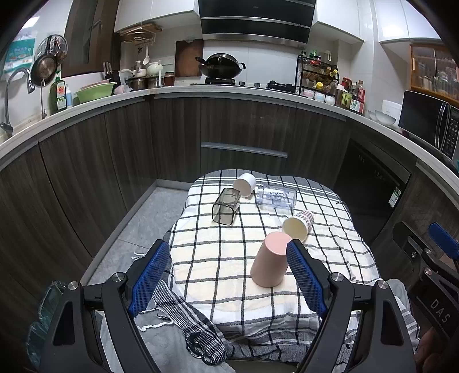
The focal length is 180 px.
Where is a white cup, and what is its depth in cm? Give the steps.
Location: (246, 183)
Endpoints: (238, 177), (252, 191)
Apparent span = √((252 − 238)² + (191 − 177)²) = 20 px
True span ≈ 6.5 cm
Distance from the camera = focal length × true span ÷ apparent span = 180 × 6.5 ÷ 20 = 58.5 cm
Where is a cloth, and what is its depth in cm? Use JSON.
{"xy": [271, 324], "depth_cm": 27.8}
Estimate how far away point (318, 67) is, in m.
1.001
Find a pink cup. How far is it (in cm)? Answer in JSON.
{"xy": [270, 264], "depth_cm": 29.2}
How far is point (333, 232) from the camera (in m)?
0.465
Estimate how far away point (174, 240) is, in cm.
41.7
